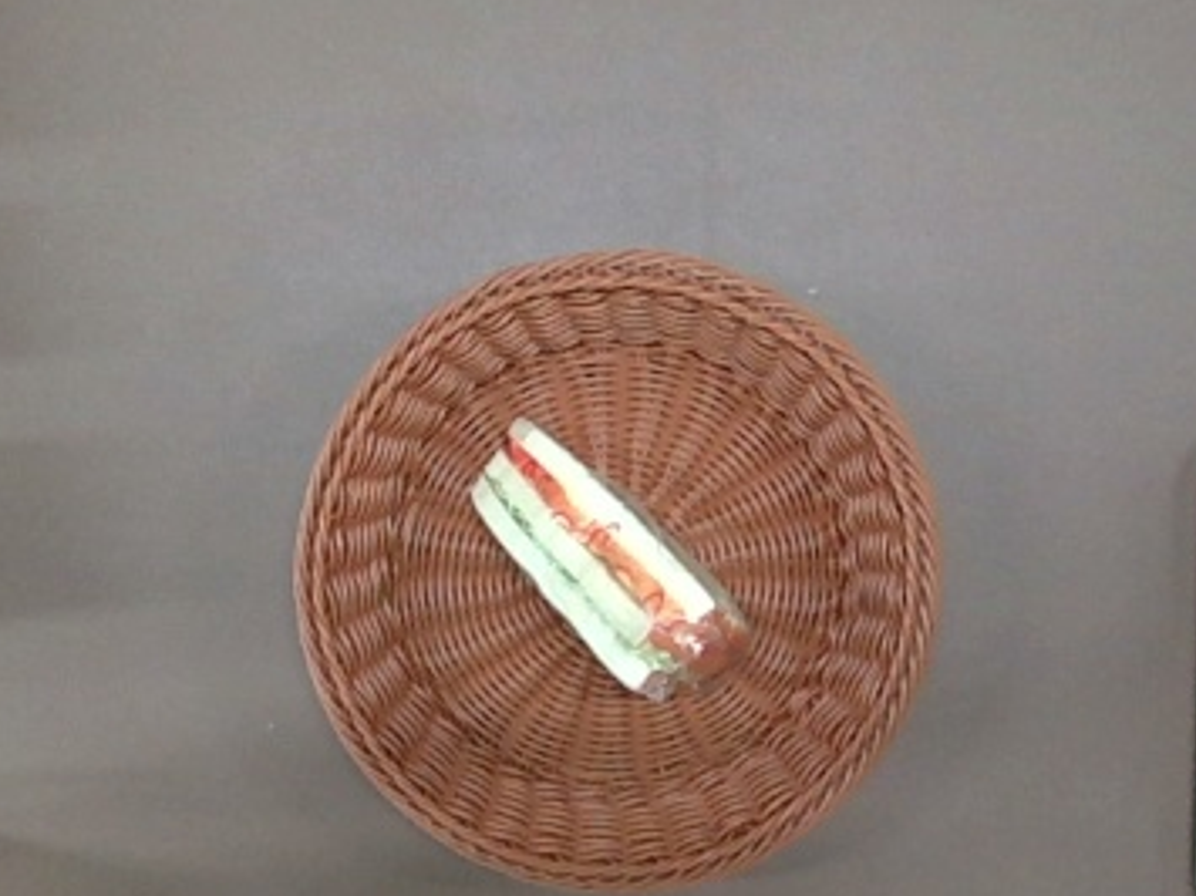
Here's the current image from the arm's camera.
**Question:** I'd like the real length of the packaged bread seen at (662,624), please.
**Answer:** 13 cm

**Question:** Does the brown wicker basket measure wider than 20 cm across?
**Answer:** yep

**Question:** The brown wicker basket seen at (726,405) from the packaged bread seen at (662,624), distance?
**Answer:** 12 cm

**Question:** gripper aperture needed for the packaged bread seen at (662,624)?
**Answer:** 6 cm

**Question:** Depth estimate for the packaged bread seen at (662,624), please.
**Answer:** 54 cm

